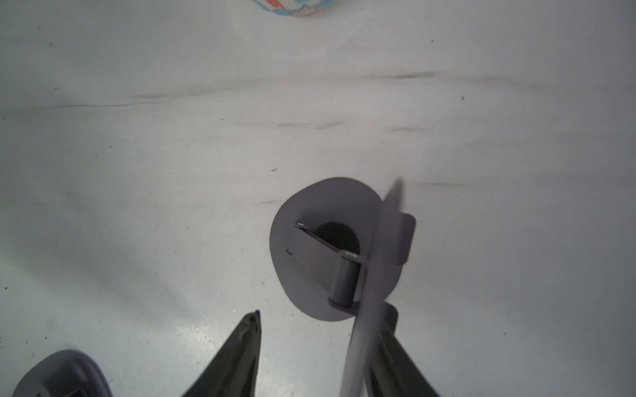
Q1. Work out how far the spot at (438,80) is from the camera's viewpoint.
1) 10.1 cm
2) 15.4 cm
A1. 2

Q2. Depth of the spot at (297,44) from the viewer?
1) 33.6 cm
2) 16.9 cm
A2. 2

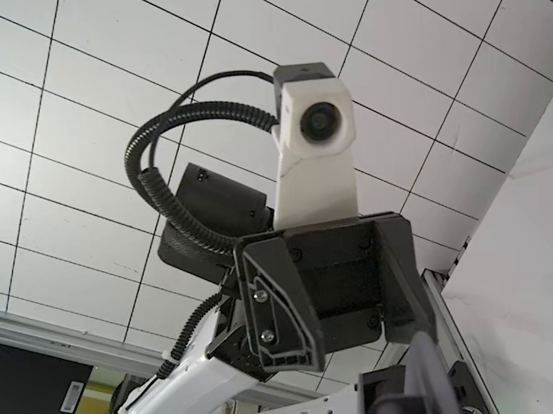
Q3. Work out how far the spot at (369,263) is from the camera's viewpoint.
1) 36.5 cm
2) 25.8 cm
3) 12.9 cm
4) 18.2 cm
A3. 2

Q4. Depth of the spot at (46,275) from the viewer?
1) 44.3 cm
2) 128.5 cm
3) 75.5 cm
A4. 3

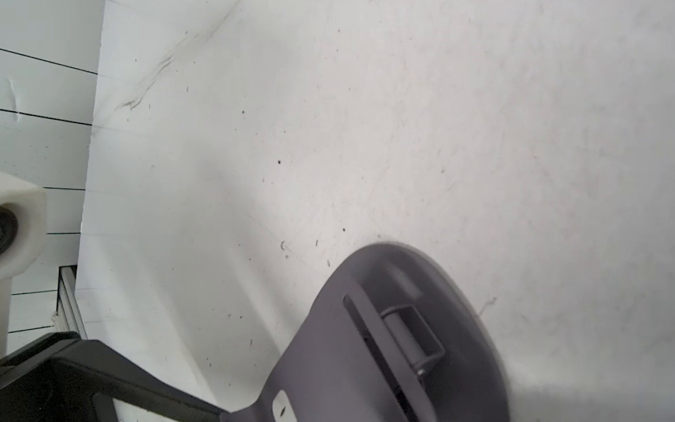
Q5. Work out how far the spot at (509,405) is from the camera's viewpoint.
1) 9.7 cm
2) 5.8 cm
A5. 1

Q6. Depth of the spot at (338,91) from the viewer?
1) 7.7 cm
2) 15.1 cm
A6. 2

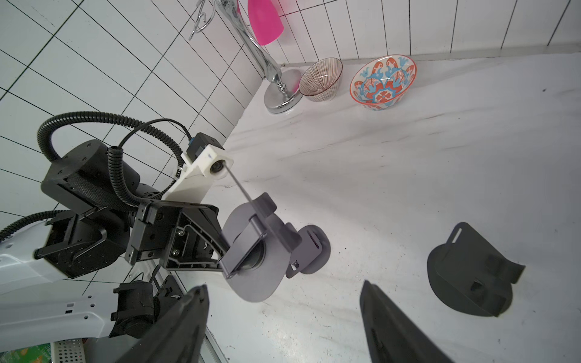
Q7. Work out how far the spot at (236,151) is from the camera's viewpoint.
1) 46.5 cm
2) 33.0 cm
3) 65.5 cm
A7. 3

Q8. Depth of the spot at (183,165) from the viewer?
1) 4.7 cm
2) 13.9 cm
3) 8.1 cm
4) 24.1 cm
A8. 4

